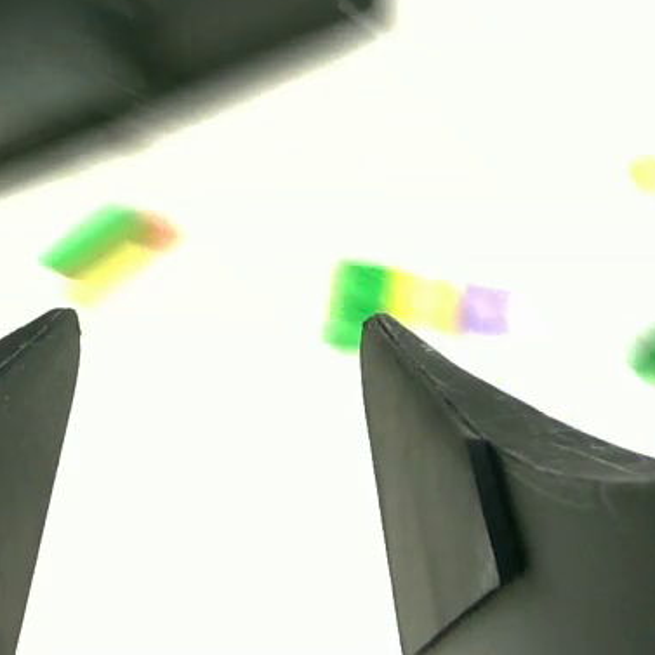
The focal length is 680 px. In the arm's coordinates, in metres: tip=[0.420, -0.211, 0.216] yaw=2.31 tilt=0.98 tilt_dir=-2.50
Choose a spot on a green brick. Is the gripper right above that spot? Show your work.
Green brick: pixel (113, 224)
Where the gripper would land: (176, 318)
Gap right in the picture: about -0.030 m
Gap up in the picture: about 0.042 m
Picture right, in the arm's axes = (cos(yaw), sin(yaw)) = (cos(2.31), sin(2.31)) = (-0.674, 0.739)
Picture up, in the arm's axes = (-sin(yaw), cos(yaw)) = (-0.739, -0.674)
Move = gap right * picture right + gap up * picture up = -0.030 * (-0.674, 0.739) + 0.042 * (-0.739, -0.674) = (-0.011, -0.050) m
Target = tip + move = (0.420, -0.211) + (-0.011, -0.050) = (0.409, -0.261) m
Length of the move = sqrt((-0.011)^2 + (-0.050)^2) = 0.051 m
Lined up (within 0.02 m)? 0.051 >= 0.02, so no
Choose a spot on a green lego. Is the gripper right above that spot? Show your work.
Green lego: pixel (360, 285)
Where the gripper would land: (176, 318)
Gap right in the picture: about 0.086 m
Gap up in the picture: about 0.015 m
Picture right, in the arm's axes = (cos(yaw), sin(yaw)) = (cos(2.31), sin(2.31)) = (-0.674, 0.739)
Picture up, in the arm's axes = (-sin(yaw), cos(yaw)) = (-0.739, -0.674)
Move = gap right * picture right + gap up * picture up = 0.086 * (-0.674, 0.739) + 0.015 * (-0.739, -0.674) = (-0.069, 0.053) m
Target = tip + move = (0.420, -0.211) + (-0.069, 0.053) = (0.351, -0.158) m
Length of the move = sqrt((-0.069)^2 + 0.053^2) = 0.087 m
Lined up (within 0.02 m)? 0.087 >= 0.02, so no
